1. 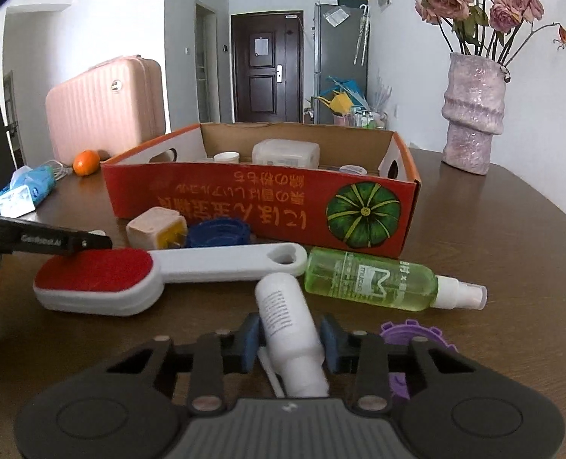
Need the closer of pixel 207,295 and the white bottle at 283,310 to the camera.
the white bottle at 283,310
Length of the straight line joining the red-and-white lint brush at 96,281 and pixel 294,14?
493.5 cm
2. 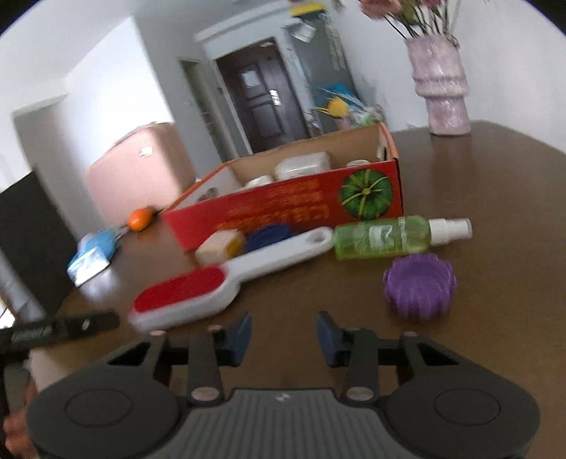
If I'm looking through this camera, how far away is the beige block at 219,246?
29.3 cm
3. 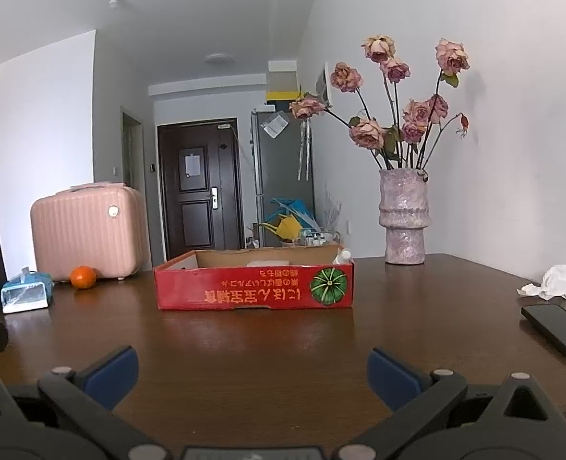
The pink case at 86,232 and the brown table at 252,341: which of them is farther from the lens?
the pink case
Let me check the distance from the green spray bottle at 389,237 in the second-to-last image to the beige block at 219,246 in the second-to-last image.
18.2 cm
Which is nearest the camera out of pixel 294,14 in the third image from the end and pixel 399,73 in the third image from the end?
pixel 399,73 in the third image from the end
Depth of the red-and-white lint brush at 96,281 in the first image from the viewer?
16.6 cm
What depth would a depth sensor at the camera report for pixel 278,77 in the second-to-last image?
385.1 cm
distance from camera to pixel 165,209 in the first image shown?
24.5 cm
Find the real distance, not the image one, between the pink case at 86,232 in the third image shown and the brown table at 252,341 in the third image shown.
59.8 cm
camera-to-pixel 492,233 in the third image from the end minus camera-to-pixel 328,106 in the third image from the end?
-236.5 cm
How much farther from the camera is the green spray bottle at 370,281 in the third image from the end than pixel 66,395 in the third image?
10.2 cm
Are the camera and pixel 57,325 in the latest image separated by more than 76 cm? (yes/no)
no
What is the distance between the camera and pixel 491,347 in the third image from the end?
13.8 cm
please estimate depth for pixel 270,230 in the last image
324.0 cm
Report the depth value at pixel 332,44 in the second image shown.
217.7 cm
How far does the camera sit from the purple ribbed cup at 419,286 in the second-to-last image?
16.4 cm
